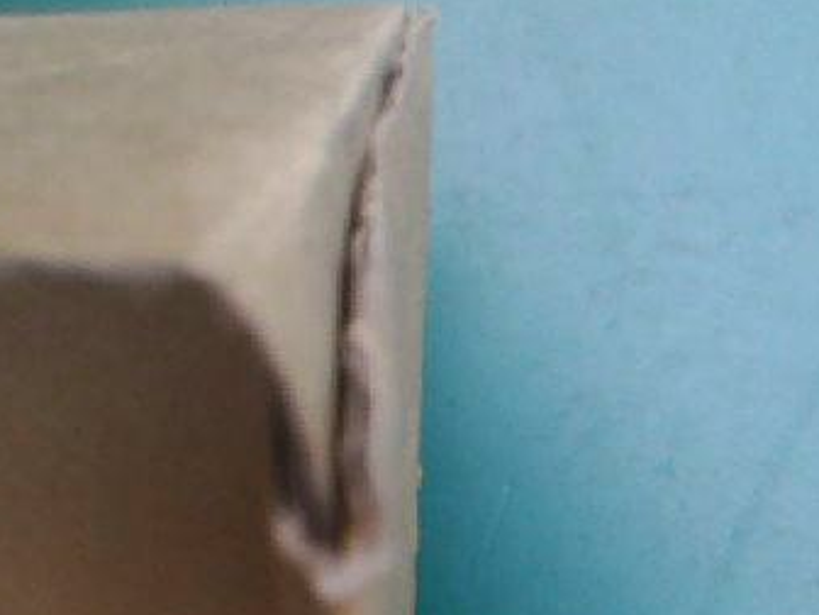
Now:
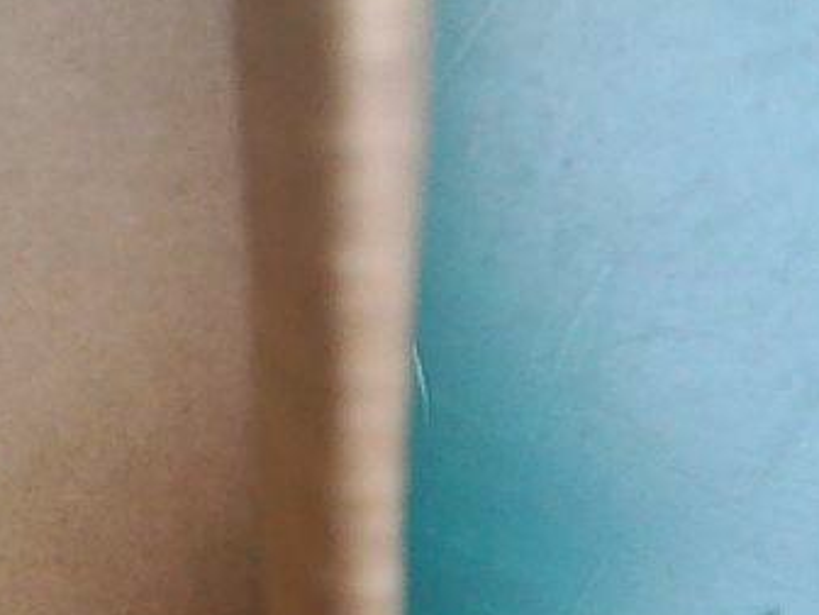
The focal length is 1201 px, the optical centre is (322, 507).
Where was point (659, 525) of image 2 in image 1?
out of view
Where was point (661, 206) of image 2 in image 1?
[542, 428]
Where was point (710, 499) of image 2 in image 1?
out of view
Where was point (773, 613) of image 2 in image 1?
out of view
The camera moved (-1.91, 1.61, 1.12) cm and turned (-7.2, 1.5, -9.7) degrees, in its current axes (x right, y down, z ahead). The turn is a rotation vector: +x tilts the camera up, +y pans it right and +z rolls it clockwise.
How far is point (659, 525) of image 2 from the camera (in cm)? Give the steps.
In image 1: out of view, so can't triangulate
Estimated depth: about 21.7 cm
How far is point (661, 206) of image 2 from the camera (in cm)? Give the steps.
In image 1: (542, 428)
Lens distortion: small
With the camera's turn undone = (542, 428) rotated by (7.2, -1.5, 9.7) degrees = (536, 312)
Disparity in x = 536 - 661 = -125 px
Pixels from centre = 536 - 322 = 214 px
Depth = (focal length * move right - pixels from centre * move ahead) / disparity = (1201 * (-1.91) - 214 * 1.12) / (-125) = (-2293.91 - 239.68) / (-125) = -2533.59 / (-125) = 20.3 cm
